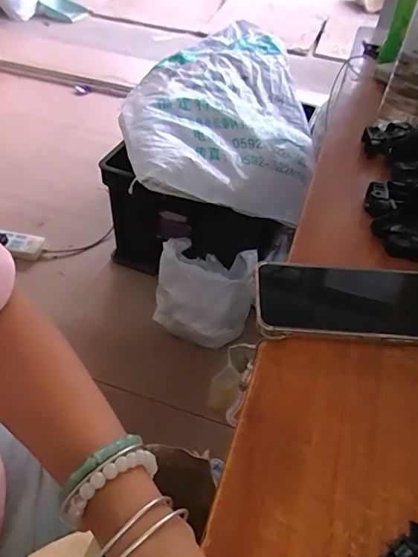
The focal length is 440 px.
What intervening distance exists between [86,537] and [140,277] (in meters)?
0.93

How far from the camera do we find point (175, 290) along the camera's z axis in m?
1.03

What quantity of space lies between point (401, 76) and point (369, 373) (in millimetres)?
407

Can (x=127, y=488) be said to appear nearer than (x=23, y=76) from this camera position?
Yes

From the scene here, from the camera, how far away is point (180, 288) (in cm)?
102.2

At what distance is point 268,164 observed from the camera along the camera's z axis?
84.5 cm

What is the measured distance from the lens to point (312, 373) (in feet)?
1.10

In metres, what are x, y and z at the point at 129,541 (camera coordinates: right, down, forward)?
(-0.037, 0.123, 0.205)

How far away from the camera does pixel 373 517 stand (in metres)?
0.27

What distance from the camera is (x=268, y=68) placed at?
1058 millimetres

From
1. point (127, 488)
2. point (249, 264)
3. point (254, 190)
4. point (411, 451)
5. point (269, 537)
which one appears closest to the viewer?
point (127, 488)

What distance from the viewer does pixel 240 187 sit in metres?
0.82

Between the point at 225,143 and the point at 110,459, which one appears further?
the point at 225,143

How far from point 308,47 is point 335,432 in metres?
2.70

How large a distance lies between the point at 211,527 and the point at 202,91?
832 mm

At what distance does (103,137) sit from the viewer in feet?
5.64

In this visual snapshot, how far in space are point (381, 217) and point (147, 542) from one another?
37.6 centimetres

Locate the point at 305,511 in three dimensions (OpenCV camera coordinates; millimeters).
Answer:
(59, 141, 268)

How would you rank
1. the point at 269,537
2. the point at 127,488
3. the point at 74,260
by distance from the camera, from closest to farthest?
the point at 127,488 → the point at 269,537 → the point at 74,260

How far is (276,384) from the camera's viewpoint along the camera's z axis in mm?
327

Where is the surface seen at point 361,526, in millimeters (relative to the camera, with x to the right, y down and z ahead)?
(91, 148, 264)

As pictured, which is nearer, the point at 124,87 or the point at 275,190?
the point at 275,190

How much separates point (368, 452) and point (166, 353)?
0.85m
